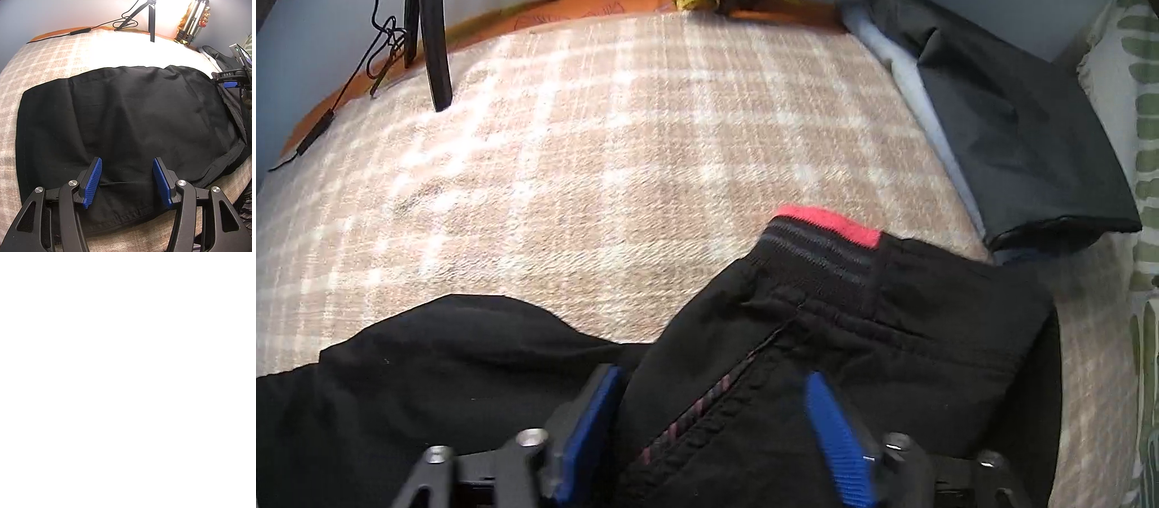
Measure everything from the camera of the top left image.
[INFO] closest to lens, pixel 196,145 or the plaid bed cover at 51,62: Pixel 196,145.
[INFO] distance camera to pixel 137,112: 15.3 centimeters.
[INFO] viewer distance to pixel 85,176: 8.3 centimeters.
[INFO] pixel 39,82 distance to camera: 17.0 centimeters.
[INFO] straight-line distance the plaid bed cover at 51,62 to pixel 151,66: 21.1 centimeters.
